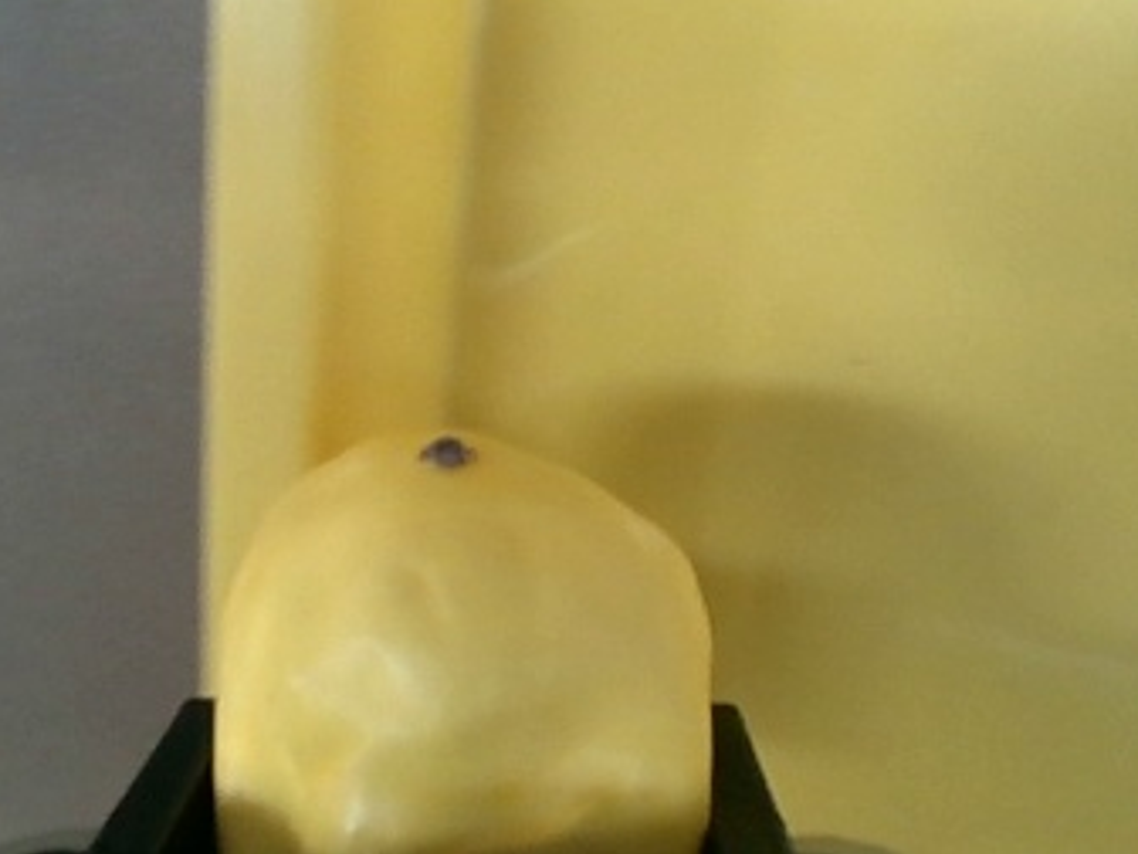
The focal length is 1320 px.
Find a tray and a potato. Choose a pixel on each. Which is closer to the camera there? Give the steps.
Tray: pixel (929, 69), depth: about 15.5 cm
Potato: pixel (462, 645), depth: about 12.1 cm
Compare the depths: 12.1 < 15.5
Closer: potato
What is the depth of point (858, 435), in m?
0.170
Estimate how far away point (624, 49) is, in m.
0.162
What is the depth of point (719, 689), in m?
0.186
